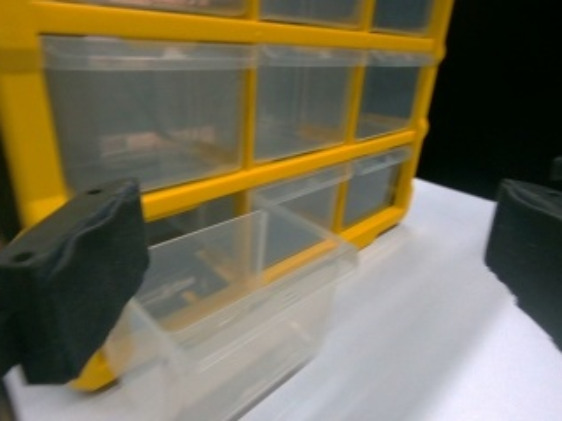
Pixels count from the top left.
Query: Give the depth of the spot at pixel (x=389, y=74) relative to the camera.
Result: 14.2 in.
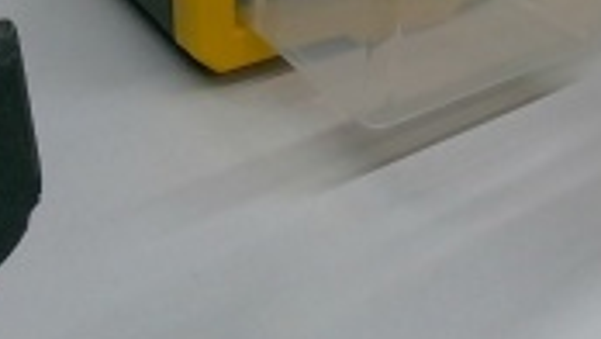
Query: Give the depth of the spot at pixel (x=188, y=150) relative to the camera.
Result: 10.5 in.
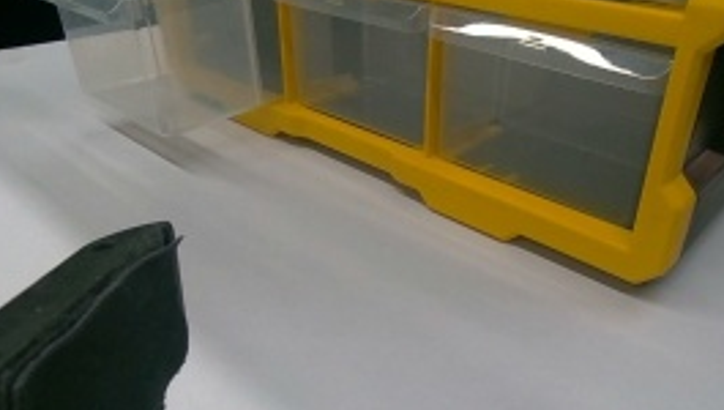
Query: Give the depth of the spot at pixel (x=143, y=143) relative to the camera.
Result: 16.3 in.
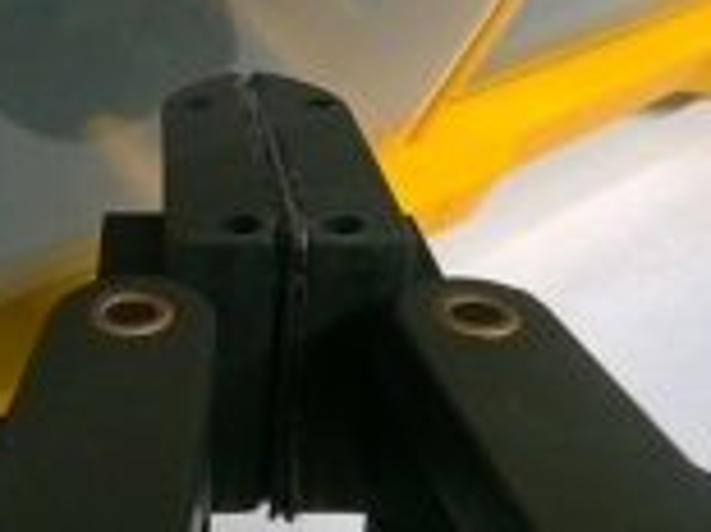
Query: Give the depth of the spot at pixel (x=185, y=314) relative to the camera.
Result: 3.1 in.
